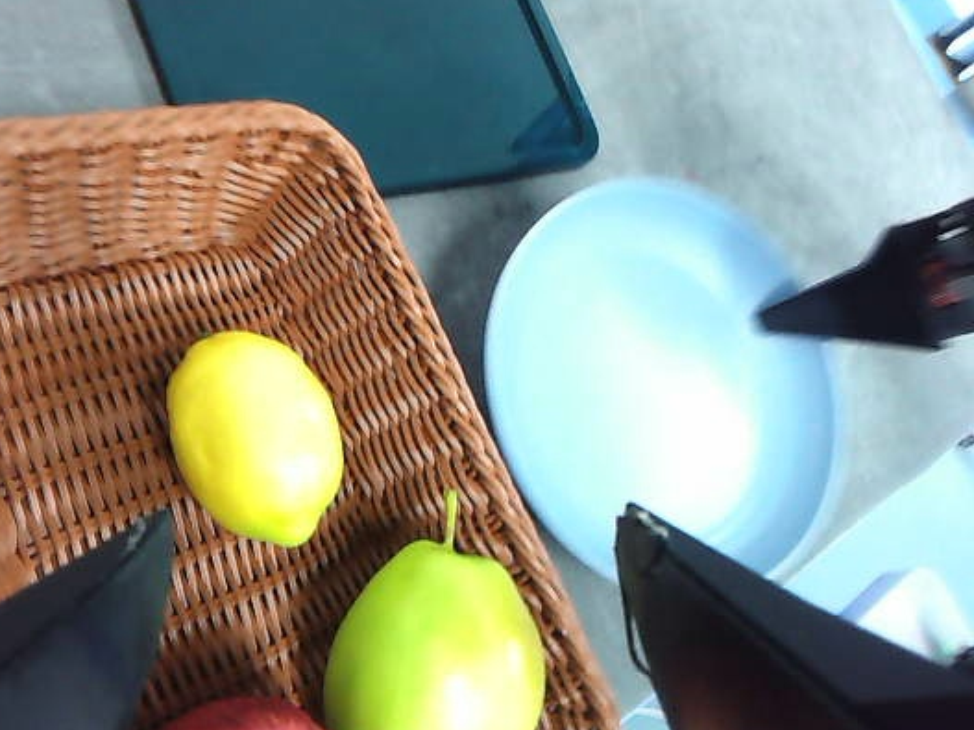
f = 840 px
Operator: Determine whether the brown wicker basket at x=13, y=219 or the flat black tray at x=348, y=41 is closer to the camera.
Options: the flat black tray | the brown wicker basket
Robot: the brown wicker basket
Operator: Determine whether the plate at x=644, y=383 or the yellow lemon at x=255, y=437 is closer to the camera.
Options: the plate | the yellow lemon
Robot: the yellow lemon
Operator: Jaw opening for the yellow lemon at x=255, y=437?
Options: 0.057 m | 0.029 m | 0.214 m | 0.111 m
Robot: 0.057 m
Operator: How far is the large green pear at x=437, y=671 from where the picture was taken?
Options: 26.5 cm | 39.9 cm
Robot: 26.5 cm
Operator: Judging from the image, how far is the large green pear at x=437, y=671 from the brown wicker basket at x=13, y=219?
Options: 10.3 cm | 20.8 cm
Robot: 20.8 cm
